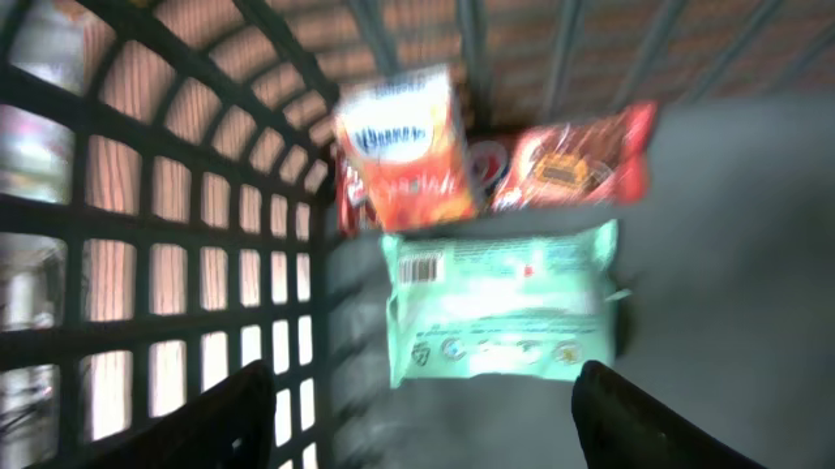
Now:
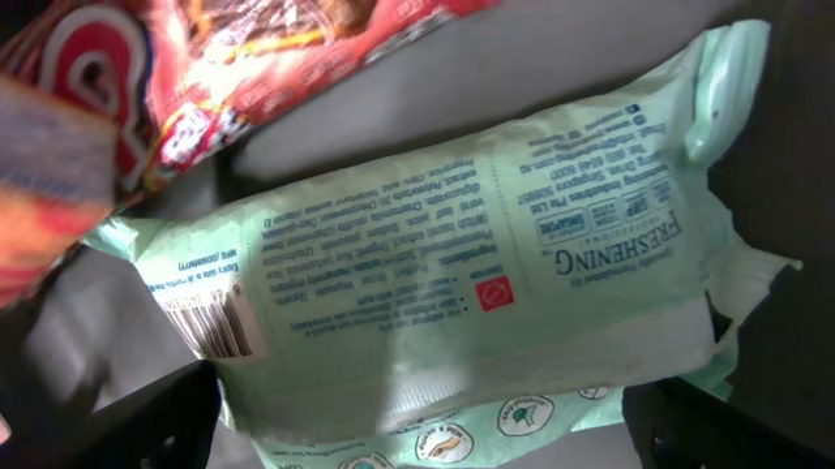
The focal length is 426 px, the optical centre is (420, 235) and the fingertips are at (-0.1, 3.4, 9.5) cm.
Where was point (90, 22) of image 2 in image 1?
[486, 148]
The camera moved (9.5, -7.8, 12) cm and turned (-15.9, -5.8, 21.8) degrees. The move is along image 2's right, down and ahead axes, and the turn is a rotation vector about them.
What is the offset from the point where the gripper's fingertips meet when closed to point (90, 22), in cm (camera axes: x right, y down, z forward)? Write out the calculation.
Match in image 1: (486, 148)
Lens distortion: small
Without the rotation = (486, 148) rotated by (15.9, 5.8, -21.8) degrees = (474, -17)
Disparity in x = 474 - 90 = 384 px
Pixels from centre = 474 - 420 = 54 px
Depth = (focal length * move right - pixels from centre * move ahead) / disparity = (426 * 9.5 - 54 * 12) / 384 = (4047 - 648) / 384 = 3399 / 384 = 8.9 cm
Right of the camera ≈ -7.0 cm
Down from the camera ≈ -4.5 cm
Offset = (right, down, depth) - fingertips = (-7.0, -4.5, 8.9) - (-0.1, 3.4, 9.5) = (-6.9, -7.9, -0.6) cm
Would the fingertips close on that exact spot? no
